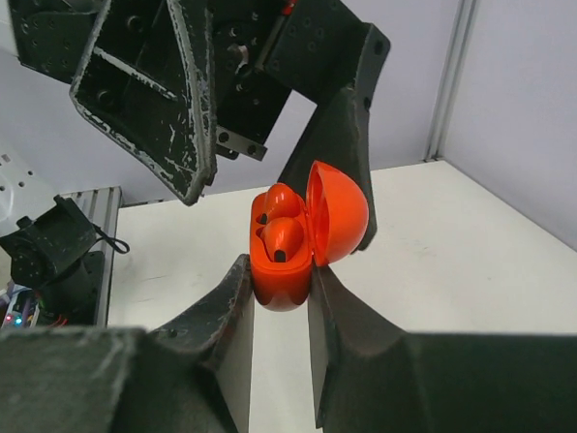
please estimate depth for the spot at pixel x=241, y=169
Report lengths in mm.
816mm

How much more distant than the spot at pixel x=131, y=114 is the spot at pixel x=257, y=52, in mm?
47mm

Looking at this photo, is the spot at pixel x=148, y=272 or the spot at pixel x=91, y=215 farther from where the picture was taken?
the spot at pixel x=91, y=215

